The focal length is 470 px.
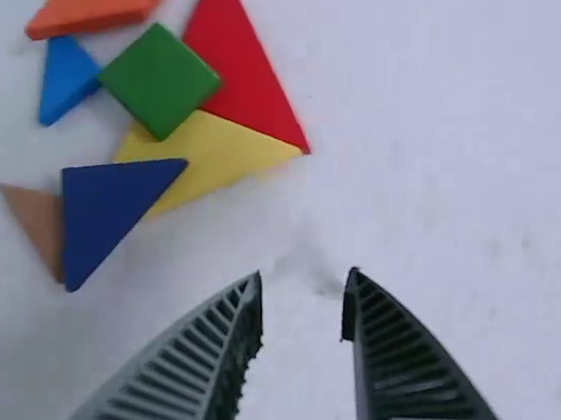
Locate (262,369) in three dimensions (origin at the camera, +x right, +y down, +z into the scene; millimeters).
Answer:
(-7, 61, 181)

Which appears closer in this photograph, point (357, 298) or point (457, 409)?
point (457, 409)

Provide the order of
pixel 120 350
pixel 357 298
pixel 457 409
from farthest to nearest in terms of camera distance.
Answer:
pixel 120 350
pixel 357 298
pixel 457 409

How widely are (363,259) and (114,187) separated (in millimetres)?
103

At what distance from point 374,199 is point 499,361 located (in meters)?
0.078

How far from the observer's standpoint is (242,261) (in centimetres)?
18.7

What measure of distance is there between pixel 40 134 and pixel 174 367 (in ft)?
0.482

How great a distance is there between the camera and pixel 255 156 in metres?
0.187

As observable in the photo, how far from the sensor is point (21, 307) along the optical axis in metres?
0.189

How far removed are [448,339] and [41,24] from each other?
0.209 meters

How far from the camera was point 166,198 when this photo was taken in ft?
0.617

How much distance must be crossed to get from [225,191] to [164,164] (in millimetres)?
26

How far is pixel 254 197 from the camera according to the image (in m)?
0.191

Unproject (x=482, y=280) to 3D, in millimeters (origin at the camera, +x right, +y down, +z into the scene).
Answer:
(80, 28, 184)

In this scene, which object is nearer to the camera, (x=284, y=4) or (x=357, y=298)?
(x=357, y=298)

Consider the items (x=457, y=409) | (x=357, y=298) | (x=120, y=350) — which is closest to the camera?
(x=457, y=409)

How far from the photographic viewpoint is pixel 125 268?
0.621ft

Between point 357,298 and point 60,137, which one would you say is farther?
point 60,137

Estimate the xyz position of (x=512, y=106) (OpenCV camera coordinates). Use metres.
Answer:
(0.097, -0.044, 0.195)

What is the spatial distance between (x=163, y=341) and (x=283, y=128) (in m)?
0.111

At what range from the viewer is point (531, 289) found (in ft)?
0.601

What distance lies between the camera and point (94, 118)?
0.659 feet

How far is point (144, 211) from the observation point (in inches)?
7.31
